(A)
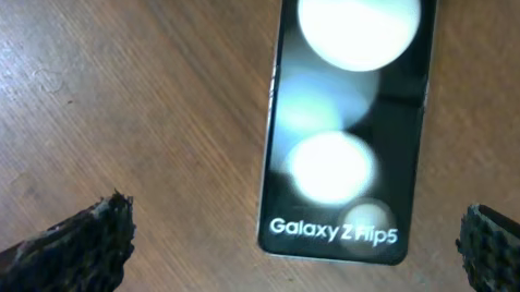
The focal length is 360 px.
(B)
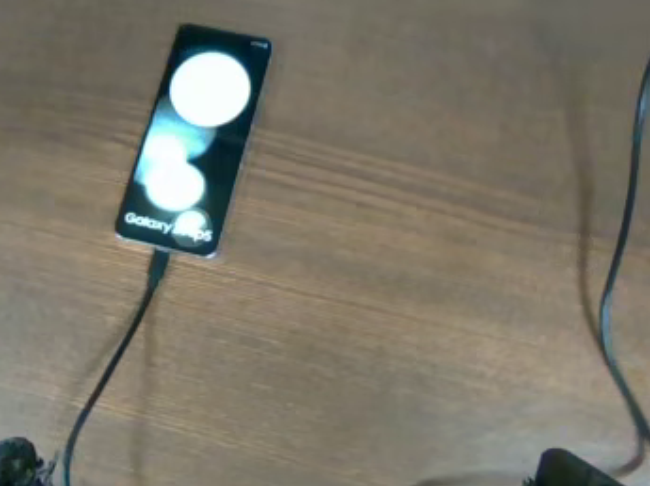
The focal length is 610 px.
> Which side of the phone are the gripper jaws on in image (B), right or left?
right
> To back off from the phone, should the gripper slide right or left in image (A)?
left
